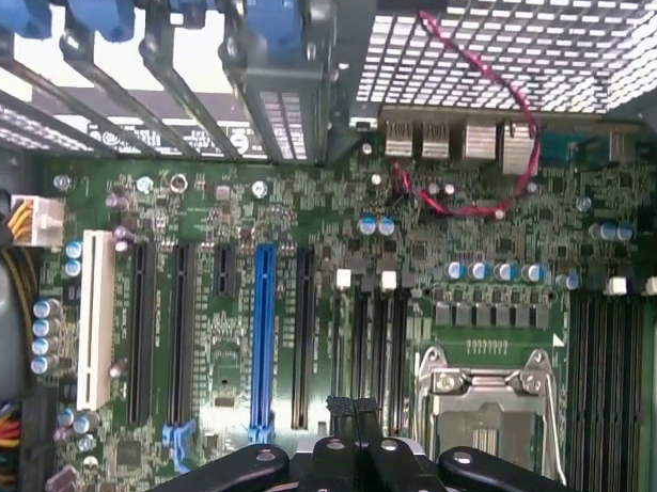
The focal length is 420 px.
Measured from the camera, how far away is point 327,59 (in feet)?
0.36

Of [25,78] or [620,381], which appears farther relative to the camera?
[620,381]

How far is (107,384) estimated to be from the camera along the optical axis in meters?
0.21

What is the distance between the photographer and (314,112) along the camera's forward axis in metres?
0.14

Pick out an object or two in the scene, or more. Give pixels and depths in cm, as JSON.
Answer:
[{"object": "CPU socket", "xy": [487, 419], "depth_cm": 21.5}, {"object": "motherboard", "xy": [312, 207], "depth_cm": 22.0}]

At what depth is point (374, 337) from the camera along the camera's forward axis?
217 millimetres

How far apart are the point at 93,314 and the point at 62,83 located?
11.5cm

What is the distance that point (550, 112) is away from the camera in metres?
0.19

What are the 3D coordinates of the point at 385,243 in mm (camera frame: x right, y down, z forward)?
(30, -1, 219)

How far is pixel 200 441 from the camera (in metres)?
0.21

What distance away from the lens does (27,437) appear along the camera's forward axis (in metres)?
0.19

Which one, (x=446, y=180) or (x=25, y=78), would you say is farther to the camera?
(x=446, y=180)

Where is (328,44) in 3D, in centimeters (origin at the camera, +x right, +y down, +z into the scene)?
(0.0, -5.3, 11.0)

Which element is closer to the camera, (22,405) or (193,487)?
(193,487)

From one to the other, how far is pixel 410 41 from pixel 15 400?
0.741ft

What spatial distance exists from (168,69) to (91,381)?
0.519 ft

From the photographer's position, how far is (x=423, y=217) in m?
0.22

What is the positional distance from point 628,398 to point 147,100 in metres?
0.27
